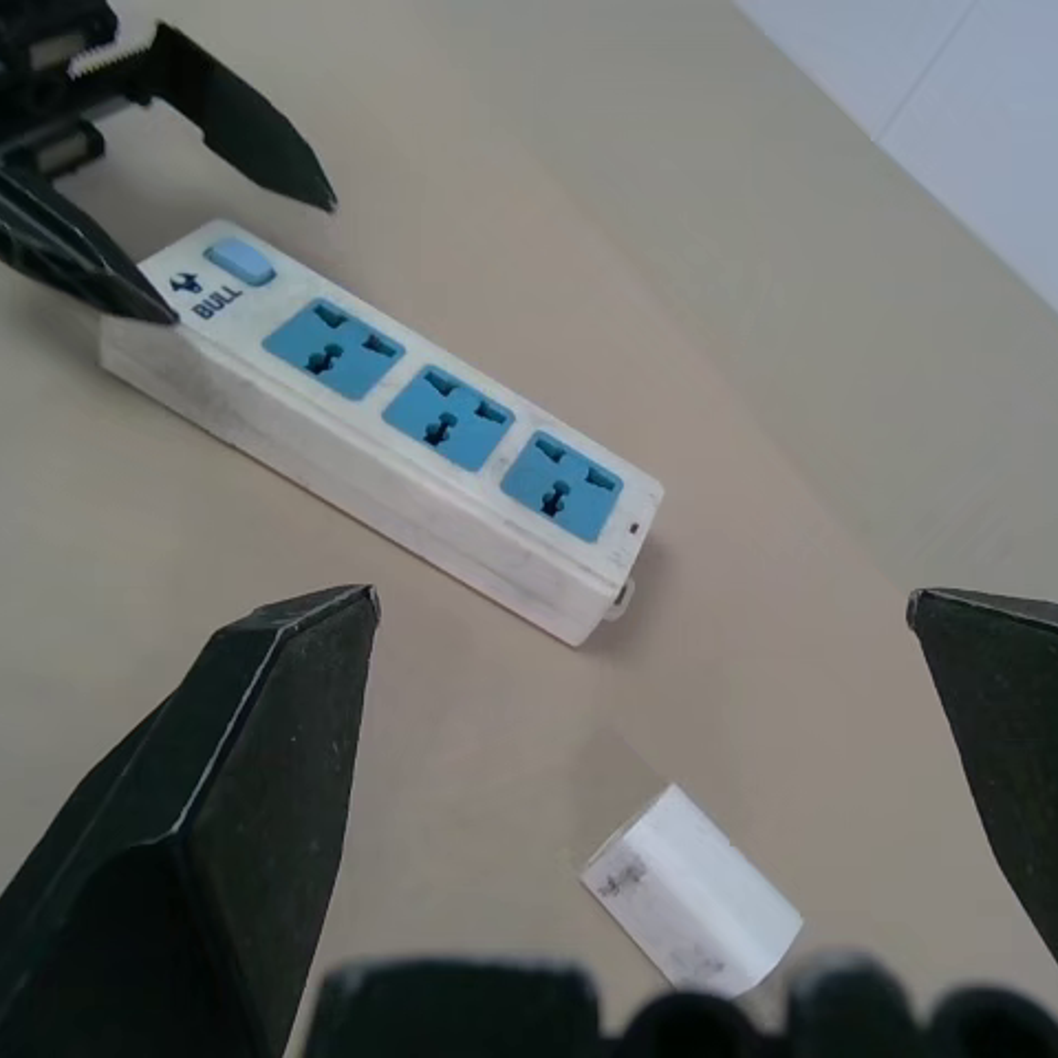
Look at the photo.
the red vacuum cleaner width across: no red vacuum cleaner in this image
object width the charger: 0.05 metres
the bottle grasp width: not in frame
